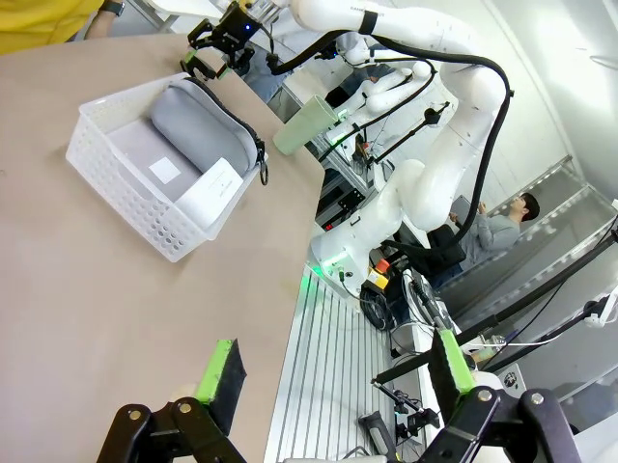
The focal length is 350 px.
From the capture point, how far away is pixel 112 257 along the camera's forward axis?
1.092 feet

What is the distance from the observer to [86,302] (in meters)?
0.28

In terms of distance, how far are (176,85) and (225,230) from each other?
0.24 meters

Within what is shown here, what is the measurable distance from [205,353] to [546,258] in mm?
2822

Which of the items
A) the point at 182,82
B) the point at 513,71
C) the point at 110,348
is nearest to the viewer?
the point at 110,348

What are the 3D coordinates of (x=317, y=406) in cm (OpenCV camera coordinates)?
(0.2, 32.5, 67.2)

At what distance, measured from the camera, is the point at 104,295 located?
30.3cm

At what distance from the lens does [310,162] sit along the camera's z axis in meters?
1.04

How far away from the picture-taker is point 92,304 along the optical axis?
28.5 centimetres

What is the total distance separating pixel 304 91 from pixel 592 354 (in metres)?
2.56

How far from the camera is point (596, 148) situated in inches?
76.32

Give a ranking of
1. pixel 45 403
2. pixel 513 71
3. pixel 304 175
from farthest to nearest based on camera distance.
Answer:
1. pixel 513 71
2. pixel 304 175
3. pixel 45 403

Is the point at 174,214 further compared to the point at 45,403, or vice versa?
the point at 174,214

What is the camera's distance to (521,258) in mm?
2549

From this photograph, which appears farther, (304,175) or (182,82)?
(304,175)

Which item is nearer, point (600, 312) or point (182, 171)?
point (182, 171)

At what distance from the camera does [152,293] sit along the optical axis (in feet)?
1.16

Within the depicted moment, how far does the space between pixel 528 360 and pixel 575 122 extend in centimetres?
187.2

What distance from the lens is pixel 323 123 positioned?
0.84 m

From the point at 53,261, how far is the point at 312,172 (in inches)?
31.80

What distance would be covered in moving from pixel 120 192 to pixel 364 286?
2.923 feet

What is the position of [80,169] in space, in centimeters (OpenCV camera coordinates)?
(-27.9, -9.5, 34.1)

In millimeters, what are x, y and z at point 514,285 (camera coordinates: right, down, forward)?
(1603, 295, 2505)
